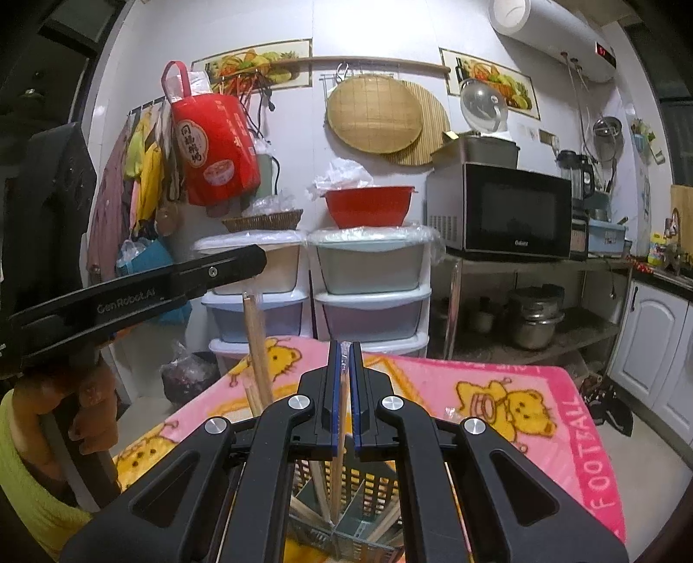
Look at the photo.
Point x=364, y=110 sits 876 mm from the camera.
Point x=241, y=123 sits 774 mm from the camera.
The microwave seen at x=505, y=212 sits 646 mm from the camera.
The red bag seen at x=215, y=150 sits 697 mm from the camera.
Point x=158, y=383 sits 1113 mm from the camera.
